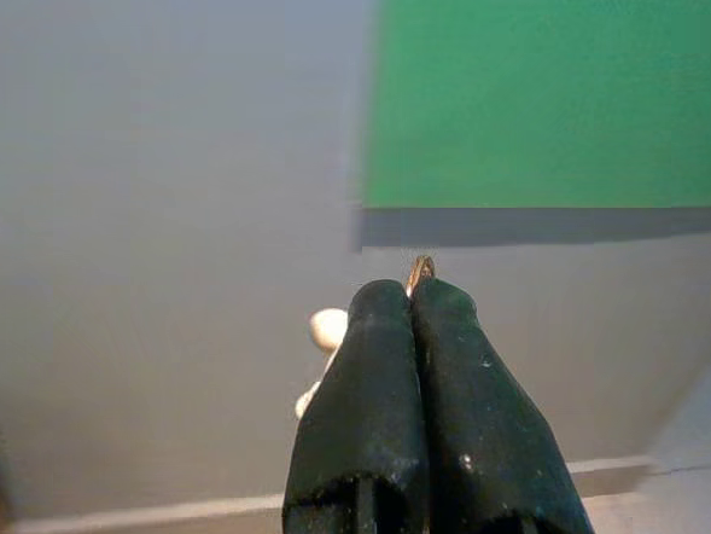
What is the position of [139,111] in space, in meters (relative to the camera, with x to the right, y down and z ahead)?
(-0.176, -0.127, 0.402)

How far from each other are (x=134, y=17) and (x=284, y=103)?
12.3 centimetres

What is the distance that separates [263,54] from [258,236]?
6.68 inches

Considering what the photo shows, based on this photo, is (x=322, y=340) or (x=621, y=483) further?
(x=621, y=483)

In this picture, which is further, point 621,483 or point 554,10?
point 621,483

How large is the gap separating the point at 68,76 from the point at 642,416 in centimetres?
91.4

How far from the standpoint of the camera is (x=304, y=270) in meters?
0.52

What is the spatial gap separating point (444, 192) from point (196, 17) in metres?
0.25

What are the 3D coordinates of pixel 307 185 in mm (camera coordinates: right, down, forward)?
(-45, -76, 458)

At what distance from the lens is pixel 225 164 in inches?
17.26

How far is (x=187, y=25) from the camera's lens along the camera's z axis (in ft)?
1.21

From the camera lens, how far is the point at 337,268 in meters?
0.52

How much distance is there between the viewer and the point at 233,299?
52.6 centimetres

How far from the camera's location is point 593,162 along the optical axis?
1.547 feet

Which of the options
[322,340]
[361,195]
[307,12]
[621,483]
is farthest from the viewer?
[621,483]

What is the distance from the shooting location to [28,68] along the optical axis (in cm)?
37.2

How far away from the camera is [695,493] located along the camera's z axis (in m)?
0.89

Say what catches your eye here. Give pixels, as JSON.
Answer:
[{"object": "small metal ring", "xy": [420, 270]}]
